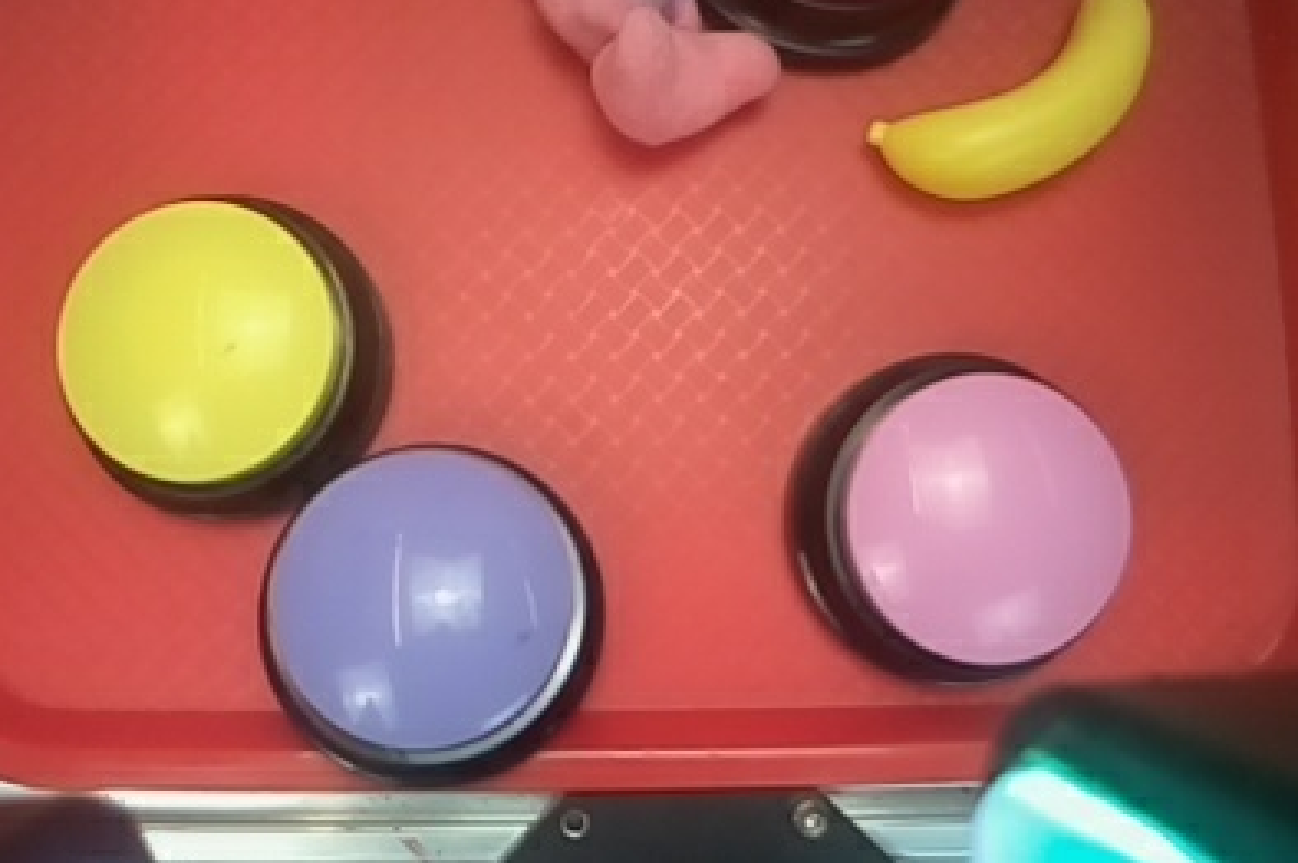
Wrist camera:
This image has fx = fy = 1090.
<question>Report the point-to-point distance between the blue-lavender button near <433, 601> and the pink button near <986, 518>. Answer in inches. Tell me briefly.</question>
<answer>Roughly 5.3 inches in a straight line.</answer>
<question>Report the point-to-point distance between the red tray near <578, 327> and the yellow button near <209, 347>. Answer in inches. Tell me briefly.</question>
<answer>Roughly 3.8 inches in a straight line.</answer>
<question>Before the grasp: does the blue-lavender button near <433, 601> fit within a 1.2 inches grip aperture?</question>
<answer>No</answer>
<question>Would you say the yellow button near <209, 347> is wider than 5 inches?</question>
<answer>No</answer>
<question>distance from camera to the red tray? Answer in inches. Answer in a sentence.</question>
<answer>That's 11.8 inches.</answer>
